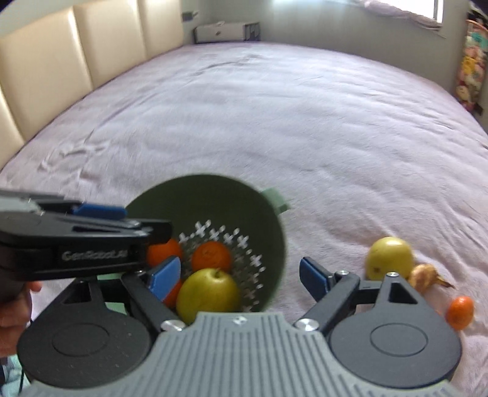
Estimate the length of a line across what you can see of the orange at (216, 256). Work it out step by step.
Real size ≈ 4.5 cm
Edge pixels: (192, 256), (232, 257)
Size in the image = √((232 - 192)² + (257 - 256)²) = 40 px
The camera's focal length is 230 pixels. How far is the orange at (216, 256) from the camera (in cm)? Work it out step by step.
Depth = focal length × real size / size in the image = 230 × 4.5 / 40 = 25.9 cm
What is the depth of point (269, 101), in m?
0.58
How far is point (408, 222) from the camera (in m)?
0.29
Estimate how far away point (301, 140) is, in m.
0.44
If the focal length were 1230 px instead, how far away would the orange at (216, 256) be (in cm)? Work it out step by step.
Depth = focal length × real size / size in the image = 1230 × 4.5 / 40 = 138.4 cm
